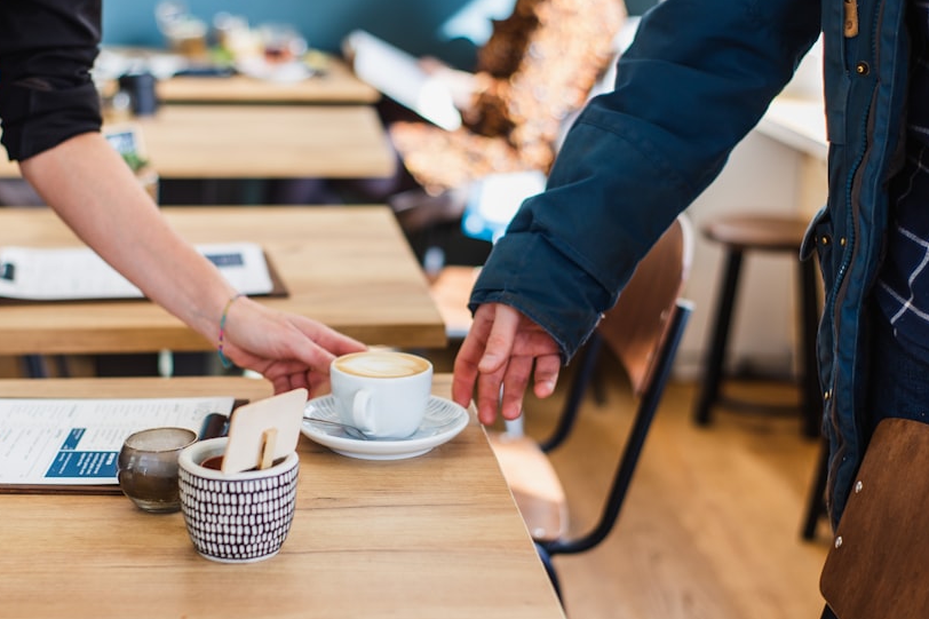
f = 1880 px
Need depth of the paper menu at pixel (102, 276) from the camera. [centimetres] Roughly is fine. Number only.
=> 213
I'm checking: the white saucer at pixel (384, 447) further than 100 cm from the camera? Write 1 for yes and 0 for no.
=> 1
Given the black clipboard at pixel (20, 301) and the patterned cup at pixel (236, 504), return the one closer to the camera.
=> patterned cup
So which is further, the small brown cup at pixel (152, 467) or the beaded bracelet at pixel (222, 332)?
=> beaded bracelet
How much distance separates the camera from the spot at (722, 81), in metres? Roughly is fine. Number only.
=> 1.72
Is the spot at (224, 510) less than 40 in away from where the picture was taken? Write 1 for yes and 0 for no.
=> 0
